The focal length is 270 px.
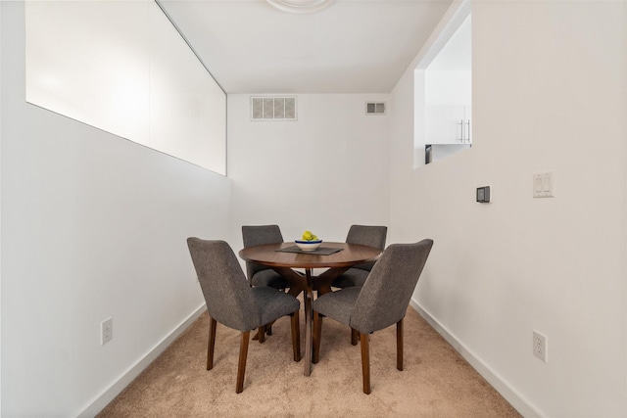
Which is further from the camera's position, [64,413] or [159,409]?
[159,409]

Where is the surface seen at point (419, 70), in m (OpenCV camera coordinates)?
(1.17, -1.52, 2.98)

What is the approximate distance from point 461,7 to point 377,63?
109 cm

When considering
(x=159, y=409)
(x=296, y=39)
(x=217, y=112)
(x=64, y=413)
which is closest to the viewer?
(x=64, y=413)

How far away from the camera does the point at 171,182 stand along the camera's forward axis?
2.26 m

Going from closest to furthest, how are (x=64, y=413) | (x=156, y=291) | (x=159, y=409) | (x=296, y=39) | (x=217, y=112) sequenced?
(x=64, y=413) → (x=159, y=409) → (x=156, y=291) → (x=296, y=39) → (x=217, y=112)

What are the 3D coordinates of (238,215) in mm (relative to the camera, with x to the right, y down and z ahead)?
(-1077, 99, 3887)

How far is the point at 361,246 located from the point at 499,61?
1648 millimetres

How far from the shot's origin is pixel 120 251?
1.65 meters

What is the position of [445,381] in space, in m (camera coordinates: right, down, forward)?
(0.83, 1.09, 1.71)

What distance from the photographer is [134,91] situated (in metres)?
1.84

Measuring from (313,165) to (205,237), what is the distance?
1778 mm

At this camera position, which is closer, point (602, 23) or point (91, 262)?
point (602, 23)

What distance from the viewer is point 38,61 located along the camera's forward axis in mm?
1183

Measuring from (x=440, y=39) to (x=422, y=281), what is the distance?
233cm

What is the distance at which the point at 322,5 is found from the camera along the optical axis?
2.09 meters

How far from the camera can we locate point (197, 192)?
2773 mm

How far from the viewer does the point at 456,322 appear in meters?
2.15

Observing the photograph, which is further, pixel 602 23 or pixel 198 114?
pixel 198 114

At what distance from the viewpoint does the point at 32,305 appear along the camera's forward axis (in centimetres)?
111

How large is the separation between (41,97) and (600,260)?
2.42 meters

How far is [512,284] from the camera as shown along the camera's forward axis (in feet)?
4.98

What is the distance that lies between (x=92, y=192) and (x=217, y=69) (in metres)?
2.30
